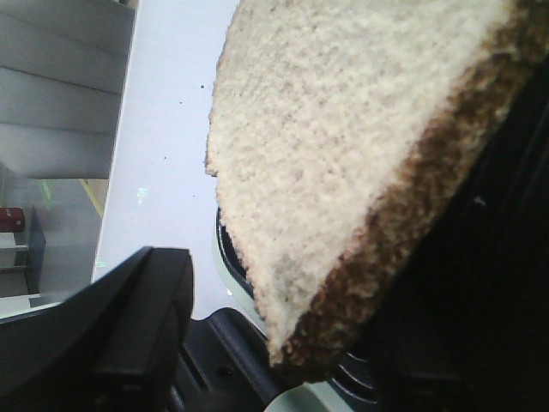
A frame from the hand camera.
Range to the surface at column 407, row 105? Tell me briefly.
Estimated at 81 mm.
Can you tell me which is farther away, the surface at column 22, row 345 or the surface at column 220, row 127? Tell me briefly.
The surface at column 220, row 127.
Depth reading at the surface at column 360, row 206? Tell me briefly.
About 82 mm from the camera.
